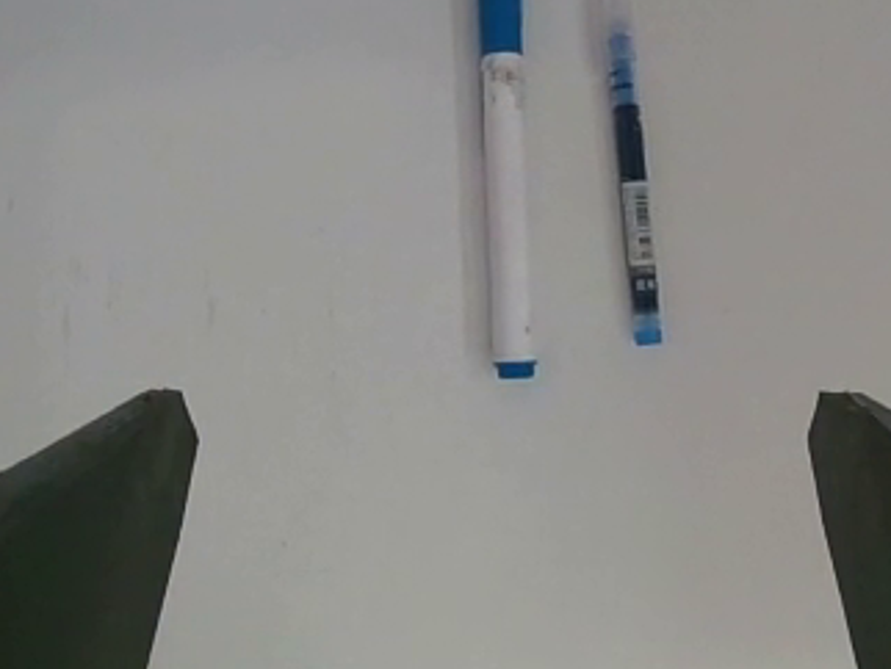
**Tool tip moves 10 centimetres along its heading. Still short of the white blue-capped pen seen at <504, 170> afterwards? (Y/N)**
Y

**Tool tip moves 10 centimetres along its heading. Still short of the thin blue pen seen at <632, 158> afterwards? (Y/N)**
Y

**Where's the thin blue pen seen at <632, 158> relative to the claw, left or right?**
I'd say right.

